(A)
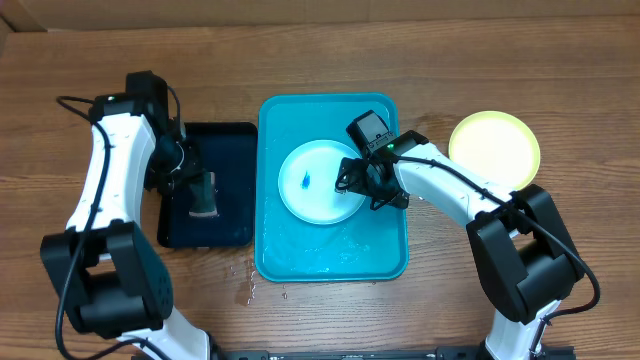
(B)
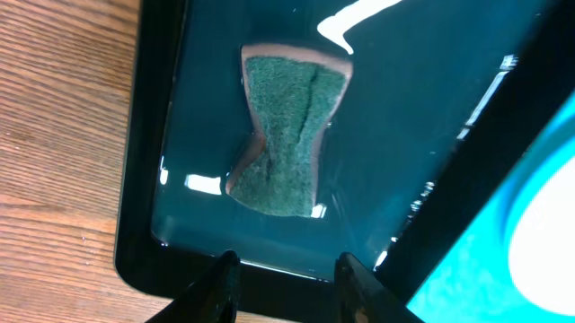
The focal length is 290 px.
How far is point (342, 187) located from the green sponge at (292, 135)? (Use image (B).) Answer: around 61 millimeters
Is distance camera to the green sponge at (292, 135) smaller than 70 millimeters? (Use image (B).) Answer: nope
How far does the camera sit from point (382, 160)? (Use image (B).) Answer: around 186 millimeters
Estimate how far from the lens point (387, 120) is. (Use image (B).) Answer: around 173 millimeters
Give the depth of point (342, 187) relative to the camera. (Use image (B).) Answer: around 194 millimeters
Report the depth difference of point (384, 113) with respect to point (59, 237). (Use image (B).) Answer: around -41 millimeters
